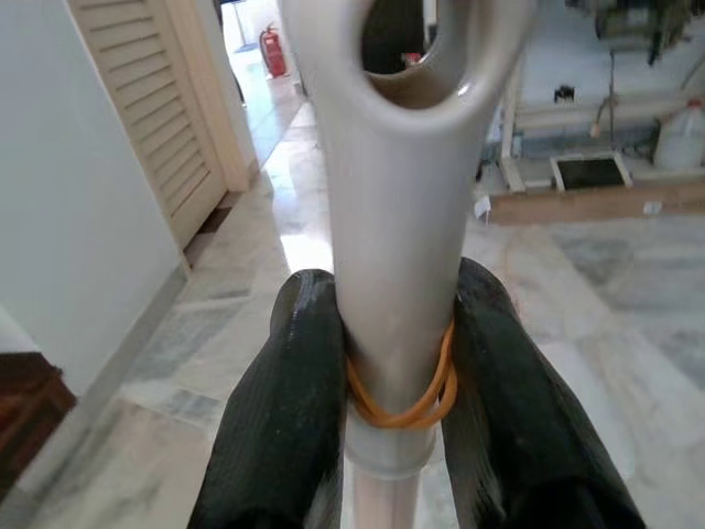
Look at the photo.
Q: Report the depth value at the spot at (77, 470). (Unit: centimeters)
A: about 97.5 centimeters
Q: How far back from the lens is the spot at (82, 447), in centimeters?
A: about 102.0 centimeters
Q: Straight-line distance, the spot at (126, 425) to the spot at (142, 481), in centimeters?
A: about 17.5 centimeters
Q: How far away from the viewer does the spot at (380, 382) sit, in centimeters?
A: about 7.8 centimeters
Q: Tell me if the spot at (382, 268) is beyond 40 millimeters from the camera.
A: yes
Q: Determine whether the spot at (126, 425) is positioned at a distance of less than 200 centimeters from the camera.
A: yes
